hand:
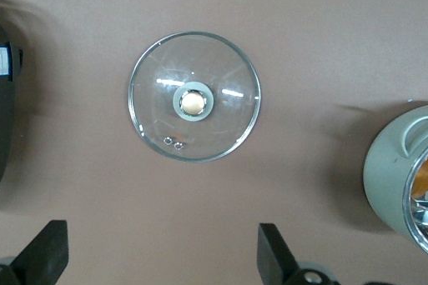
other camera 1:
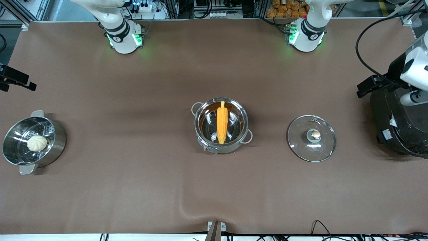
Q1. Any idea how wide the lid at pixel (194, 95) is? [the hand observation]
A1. That'd be about 9.4 inches.

